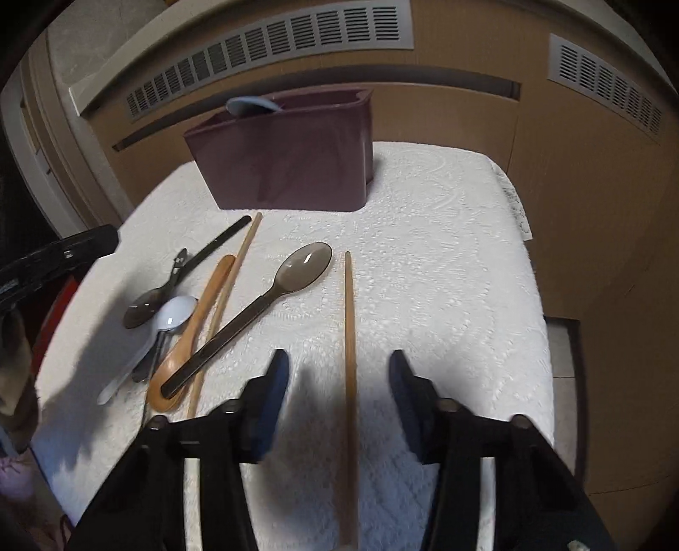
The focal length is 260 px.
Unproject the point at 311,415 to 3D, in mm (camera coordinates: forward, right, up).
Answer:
(137, -15, -74)

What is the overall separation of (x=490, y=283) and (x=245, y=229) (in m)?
0.23

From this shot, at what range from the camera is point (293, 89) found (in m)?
0.31

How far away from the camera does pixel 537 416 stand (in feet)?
0.36

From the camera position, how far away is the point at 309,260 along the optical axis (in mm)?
190

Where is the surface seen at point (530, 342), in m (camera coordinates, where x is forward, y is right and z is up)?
(0.140, 0.132, -0.038)

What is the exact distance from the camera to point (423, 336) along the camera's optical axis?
0.517ft

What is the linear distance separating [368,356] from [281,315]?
0.07m

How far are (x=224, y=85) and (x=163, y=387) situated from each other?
0.44m

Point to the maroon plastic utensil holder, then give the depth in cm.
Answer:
[289, 170], 21.5 cm

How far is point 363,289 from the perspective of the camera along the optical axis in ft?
0.61

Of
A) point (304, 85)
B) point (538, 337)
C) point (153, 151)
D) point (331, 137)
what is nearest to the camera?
point (538, 337)

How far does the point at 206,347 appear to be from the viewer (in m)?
0.16

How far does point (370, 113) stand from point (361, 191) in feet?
0.26

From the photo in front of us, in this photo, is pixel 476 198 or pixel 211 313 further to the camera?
pixel 476 198

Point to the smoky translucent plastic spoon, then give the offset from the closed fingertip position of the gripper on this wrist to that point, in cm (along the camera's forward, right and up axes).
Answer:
(306, 265), offset (5.8, -2.4, 5.2)

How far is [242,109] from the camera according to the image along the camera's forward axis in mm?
171

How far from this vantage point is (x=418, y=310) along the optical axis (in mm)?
169

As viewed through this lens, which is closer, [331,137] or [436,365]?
[436,365]

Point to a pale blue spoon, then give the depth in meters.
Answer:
(251, 106), 0.168 meters

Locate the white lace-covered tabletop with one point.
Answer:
[446, 254]
